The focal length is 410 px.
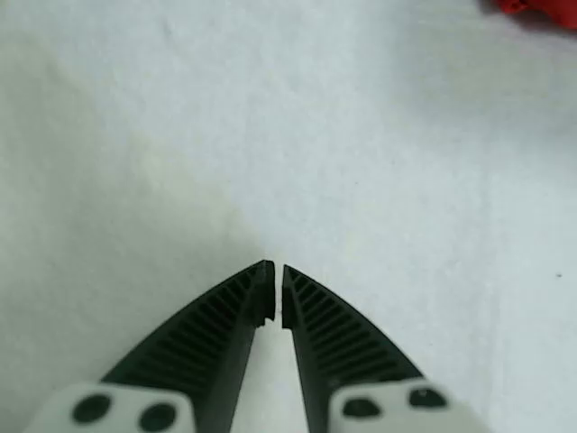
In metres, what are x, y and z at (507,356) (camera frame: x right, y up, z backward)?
(0.074, -0.049, -0.144)

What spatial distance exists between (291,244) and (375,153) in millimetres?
45

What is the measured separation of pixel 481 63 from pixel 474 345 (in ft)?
0.342

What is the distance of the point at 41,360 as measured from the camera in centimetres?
13.4

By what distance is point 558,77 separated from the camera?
0.156m

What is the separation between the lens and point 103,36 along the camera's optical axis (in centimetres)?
14.7

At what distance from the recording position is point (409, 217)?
0.147 meters

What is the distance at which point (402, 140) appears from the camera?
150 mm

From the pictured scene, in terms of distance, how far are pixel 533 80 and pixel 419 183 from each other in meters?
0.060

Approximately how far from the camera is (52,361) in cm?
13.4

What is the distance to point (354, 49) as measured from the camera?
0.152 m

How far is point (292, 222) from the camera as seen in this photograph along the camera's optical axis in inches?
5.68

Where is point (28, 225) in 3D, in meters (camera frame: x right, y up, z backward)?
(-0.091, -0.003, -0.138)

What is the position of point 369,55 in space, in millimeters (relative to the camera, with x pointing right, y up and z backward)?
(27, 60, -152)

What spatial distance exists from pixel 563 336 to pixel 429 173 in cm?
7.5

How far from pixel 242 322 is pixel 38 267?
0.081m

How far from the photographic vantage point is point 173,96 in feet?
0.480

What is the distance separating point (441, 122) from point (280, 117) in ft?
0.195
